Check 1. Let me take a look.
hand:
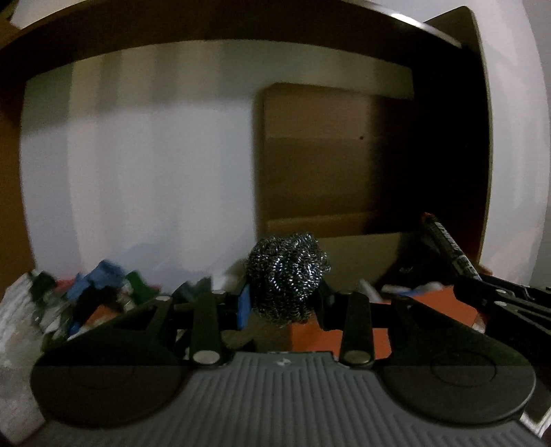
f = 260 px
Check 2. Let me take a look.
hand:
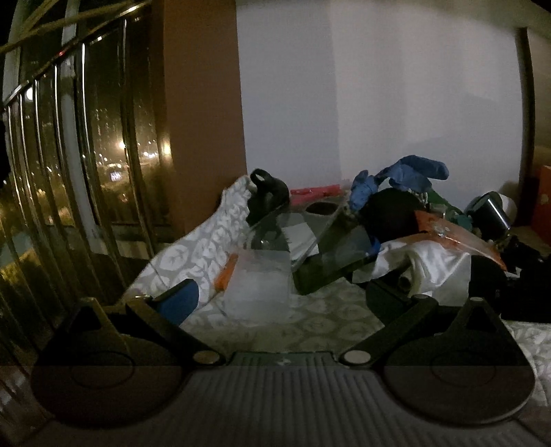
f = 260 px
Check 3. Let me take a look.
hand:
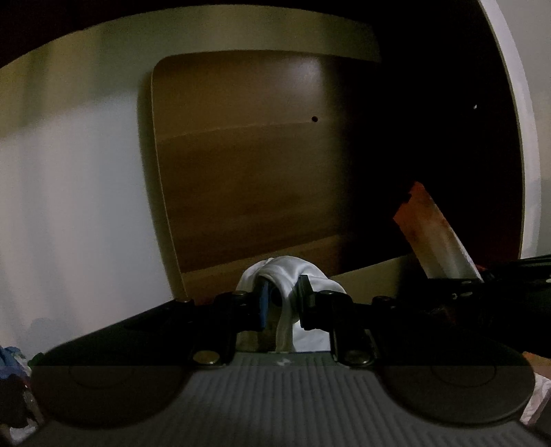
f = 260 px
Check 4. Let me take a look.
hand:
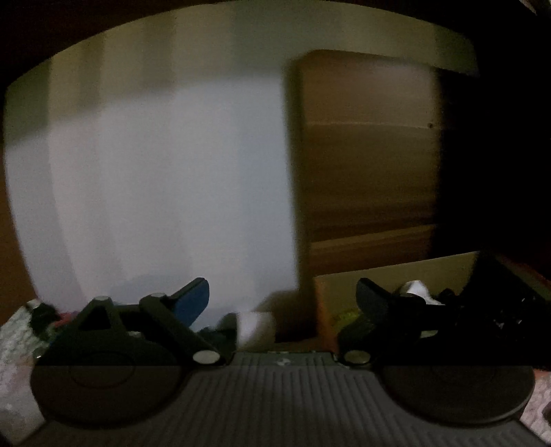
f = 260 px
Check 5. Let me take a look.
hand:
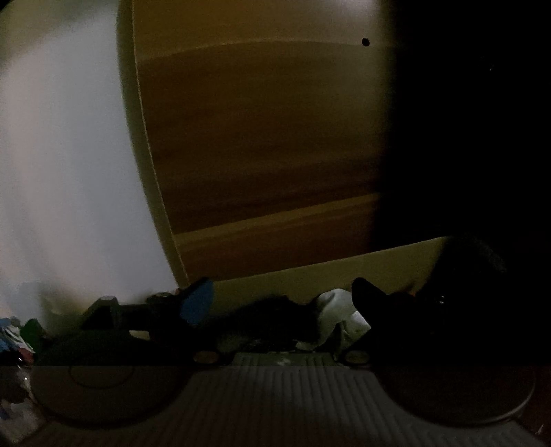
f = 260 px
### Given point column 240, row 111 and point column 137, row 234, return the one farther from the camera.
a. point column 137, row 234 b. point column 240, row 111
a. point column 137, row 234

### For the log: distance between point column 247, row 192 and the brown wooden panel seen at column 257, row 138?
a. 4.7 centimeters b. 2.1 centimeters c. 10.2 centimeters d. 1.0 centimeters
a. 4.7 centimeters

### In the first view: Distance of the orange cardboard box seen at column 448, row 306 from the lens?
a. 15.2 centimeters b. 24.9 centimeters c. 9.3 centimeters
b. 24.9 centimeters

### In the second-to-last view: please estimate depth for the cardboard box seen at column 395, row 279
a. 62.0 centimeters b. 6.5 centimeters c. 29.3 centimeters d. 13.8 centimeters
c. 29.3 centimeters

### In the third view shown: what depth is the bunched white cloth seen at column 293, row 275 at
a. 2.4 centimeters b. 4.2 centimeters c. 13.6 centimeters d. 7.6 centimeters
c. 13.6 centimeters

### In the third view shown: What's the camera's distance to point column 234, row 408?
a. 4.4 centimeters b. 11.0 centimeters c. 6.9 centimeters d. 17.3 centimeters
a. 4.4 centimeters

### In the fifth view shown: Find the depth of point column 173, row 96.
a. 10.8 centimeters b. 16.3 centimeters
b. 16.3 centimeters

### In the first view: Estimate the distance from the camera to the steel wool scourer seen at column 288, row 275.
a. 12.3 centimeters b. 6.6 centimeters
a. 12.3 centimeters

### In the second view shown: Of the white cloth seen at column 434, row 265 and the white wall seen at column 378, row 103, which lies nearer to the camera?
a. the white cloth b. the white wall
a. the white cloth

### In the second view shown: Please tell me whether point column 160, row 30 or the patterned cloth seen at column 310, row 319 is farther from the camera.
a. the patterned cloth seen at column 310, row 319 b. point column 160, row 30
a. the patterned cloth seen at column 310, row 319

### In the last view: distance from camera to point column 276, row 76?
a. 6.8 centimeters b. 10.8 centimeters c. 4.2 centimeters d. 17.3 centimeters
d. 17.3 centimeters

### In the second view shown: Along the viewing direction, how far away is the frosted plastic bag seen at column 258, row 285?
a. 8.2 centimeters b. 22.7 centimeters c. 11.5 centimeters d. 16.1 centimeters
b. 22.7 centimeters

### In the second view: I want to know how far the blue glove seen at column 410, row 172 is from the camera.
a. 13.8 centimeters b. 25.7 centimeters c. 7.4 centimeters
b. 25.7 centimeters

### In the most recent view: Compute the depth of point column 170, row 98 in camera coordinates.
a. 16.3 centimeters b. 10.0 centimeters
a. 16.3 centimeters

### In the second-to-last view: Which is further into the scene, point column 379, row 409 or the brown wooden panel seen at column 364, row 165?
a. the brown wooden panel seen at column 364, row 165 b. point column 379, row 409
a. the brown wooden panel seen at column 364, row 165

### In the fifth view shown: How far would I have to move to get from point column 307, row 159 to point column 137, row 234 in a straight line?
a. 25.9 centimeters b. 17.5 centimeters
b. 17.5 centimeters

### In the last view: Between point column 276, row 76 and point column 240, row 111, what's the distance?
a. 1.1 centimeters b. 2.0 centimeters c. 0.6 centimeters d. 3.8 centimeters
d. 3.8 centimeters

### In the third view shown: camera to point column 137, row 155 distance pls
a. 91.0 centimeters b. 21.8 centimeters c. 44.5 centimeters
b. 21.8 centimeters

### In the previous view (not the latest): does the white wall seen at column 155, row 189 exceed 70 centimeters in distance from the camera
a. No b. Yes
a. No

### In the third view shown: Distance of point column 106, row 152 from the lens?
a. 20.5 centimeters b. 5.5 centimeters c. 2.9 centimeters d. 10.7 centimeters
a. 20.5 centimeters

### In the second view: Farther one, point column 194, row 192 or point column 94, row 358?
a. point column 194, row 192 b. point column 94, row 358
a. point column 194, row 192

